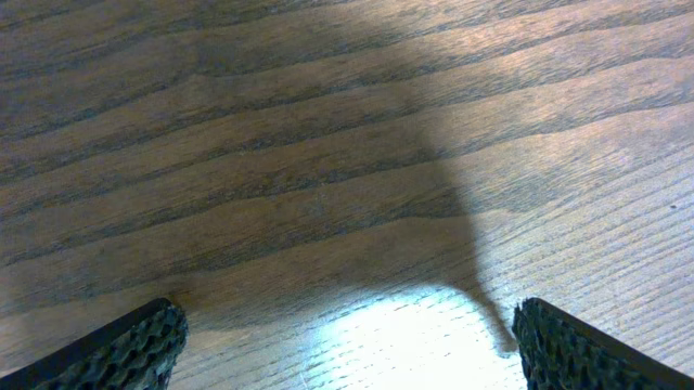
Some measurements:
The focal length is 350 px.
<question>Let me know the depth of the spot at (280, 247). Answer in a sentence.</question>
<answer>The estimated depth of the spot at (280, 247) from the camera is 9.9 centimeters.</answer>
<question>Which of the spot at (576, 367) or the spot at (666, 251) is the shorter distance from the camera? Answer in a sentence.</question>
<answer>Between the spot at (576, 367) and the spot at (666, 251), the one that comes first in depth is the spot at (576, 367).</answer>
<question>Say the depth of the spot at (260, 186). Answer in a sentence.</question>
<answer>The spot at (260, 186) appears at a camera distance of 9.6 centimeters.</answer>
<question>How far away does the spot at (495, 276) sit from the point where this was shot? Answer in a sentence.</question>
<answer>The z-distance from the camera to the spot at (495, 276) is 11.2 centimeters.</answer>
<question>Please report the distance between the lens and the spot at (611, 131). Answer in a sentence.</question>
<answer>The distance from the camera to the spot at (611, 131) is 11.1 centimeters.</answer>
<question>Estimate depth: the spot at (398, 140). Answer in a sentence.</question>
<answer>In camera coordinates, the spot at (398, 140) has a depth of 10.0 centimeters.</answer>
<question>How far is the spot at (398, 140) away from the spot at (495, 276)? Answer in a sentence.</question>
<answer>The estimated distance from the spot at (495, 276) to the spot at (398, 140) is 5.4 centimeters.</answer>
